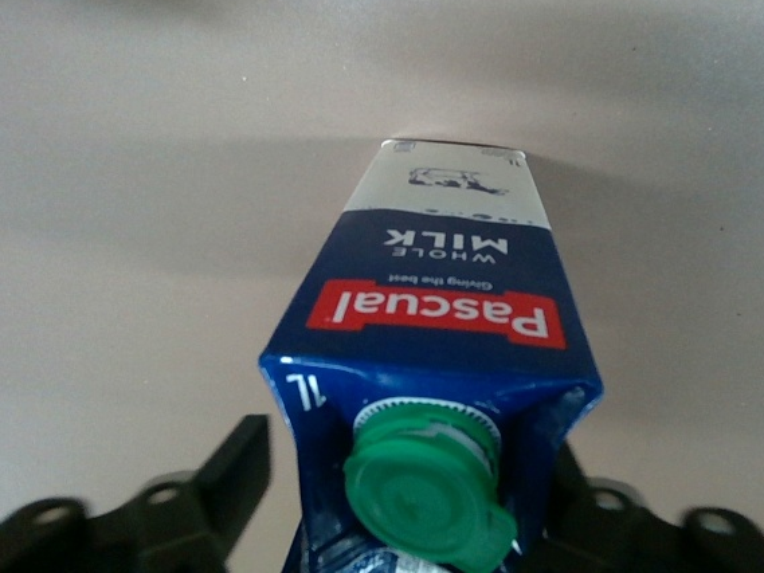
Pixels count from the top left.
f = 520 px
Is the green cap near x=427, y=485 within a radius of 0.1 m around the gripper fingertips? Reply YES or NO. YES
